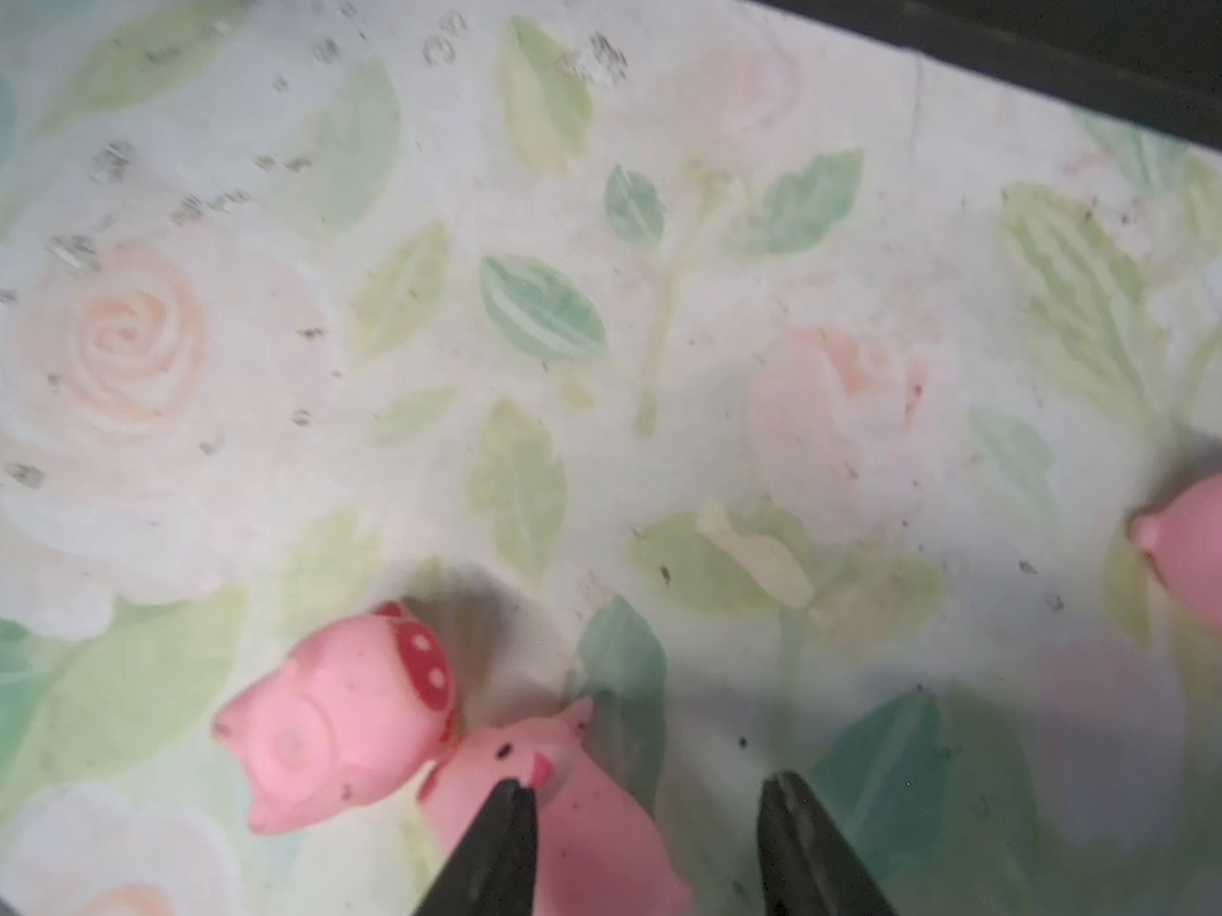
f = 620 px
Q: Within the frame, could more equal-width items be lined up side by side to the left of the pink pig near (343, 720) than to its right?
A: no
Q: If you had to point to where the pink pig is, would you point left or right of centre?
A: left
